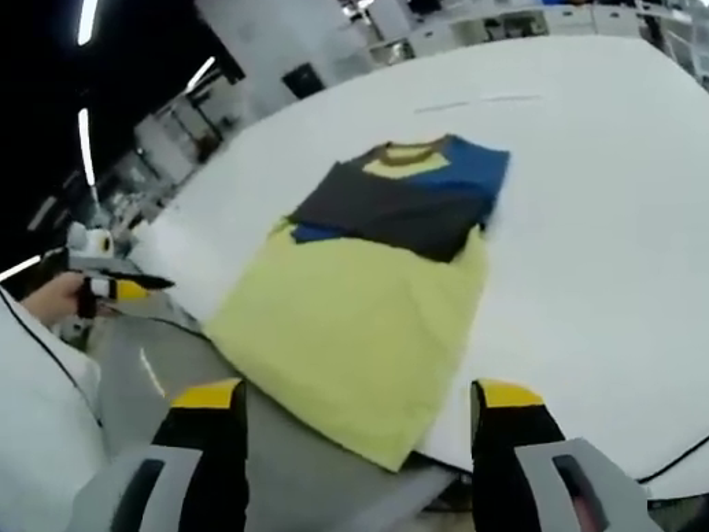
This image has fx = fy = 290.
Determine the distance from the surface at [269, 59] to the surface at [501, 309]. Tell me briefly.
=> Just about 346.4 cm.
Camera-to-surface at [269, 59] range? Tell me briefly.
=> 254.8 cm, roughly.
Which of the surface at [306, 25] and the surface at [397, 204] is at the greater distance from the camera? Tell me briefly.
=> The surface at [306, 25] is further.
Which is nearest the camera out of the surface at [311, 151] and the surface at [353, 214]? Tell me briefly.
=> I'd say the surface at [353, 214].
Looking at this photo, what's the depth of the surface at [501, 309]? Tell me briefly.
=> Around 21.8 cm.
Camera distance of the surface at [324, 488]? Tell me briefly.
=> 18.7 cm or so.
